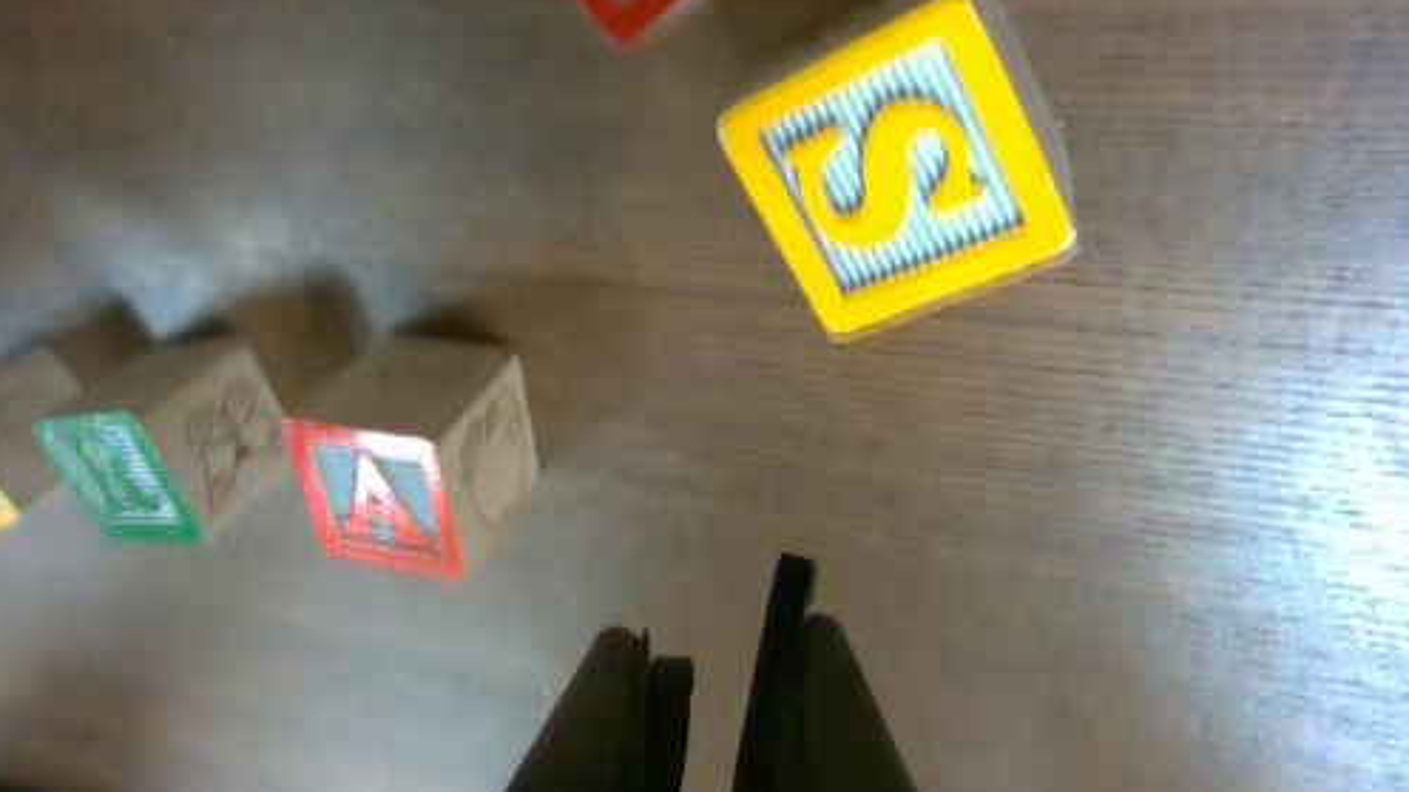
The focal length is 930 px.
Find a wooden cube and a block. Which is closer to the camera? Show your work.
Wooden cube: at (166, 438), depth ≈ 17.3 cm
Block: at (413, 432), depth ≈ 14.9 cm
Depths: 14.9 < 17.3
Answer: block
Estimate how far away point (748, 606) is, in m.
0.183
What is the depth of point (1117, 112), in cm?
11.9
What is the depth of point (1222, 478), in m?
0.139
